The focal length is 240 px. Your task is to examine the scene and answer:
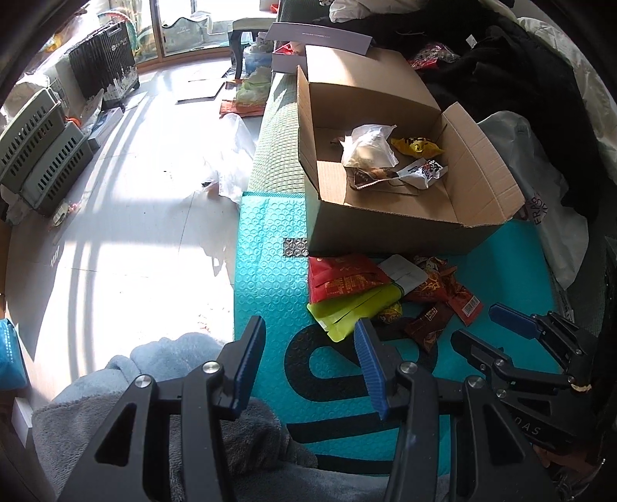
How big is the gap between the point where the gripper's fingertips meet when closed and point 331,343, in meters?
0.104

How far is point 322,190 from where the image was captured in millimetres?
287

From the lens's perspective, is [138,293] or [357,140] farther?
[138,293]

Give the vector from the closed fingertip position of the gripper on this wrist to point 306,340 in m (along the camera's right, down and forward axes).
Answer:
(-0.001, 0.041, 0.088)

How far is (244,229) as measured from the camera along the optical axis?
25.5 centimetres

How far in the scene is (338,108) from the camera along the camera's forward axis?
0.309 meters

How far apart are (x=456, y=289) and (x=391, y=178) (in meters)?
0.167

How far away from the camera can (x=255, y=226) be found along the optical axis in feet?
0.849

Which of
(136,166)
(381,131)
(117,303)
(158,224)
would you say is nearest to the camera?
(381,131)

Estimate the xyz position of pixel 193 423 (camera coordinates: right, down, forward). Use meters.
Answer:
(-0.032, 0.045, 0.049)

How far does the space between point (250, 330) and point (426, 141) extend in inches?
14.41

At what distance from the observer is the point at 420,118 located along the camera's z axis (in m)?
0.315

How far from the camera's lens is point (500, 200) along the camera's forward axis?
21.3 centimetres

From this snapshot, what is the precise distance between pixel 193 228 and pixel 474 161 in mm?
749

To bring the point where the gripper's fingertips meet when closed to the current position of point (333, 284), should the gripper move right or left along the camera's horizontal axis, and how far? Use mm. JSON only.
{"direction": "right", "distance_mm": 24}

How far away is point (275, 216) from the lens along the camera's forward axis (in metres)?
0.268

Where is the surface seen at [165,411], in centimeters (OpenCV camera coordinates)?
(-5.2, 5.4, 6.1)

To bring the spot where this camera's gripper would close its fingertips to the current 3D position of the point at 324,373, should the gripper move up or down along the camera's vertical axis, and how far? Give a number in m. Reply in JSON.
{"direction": "down", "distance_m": 0.073}

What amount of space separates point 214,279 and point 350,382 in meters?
0.541

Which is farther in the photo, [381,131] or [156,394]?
[381,131]

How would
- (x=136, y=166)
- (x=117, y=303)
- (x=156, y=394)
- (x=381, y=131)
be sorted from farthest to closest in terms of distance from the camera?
(x=136, y=166) > (x=117, y=303) > (x=381, y=131) > (x=156, y=394)

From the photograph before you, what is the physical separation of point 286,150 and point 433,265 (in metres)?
0.257

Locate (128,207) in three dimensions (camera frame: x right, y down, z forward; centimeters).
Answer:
(-67.7, -20.3, 68.9)

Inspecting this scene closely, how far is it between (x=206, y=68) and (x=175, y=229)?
4.345 ft

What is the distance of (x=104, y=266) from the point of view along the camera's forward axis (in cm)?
59.9

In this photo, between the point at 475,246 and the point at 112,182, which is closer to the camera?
the point at 475,246

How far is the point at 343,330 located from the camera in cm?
20.3
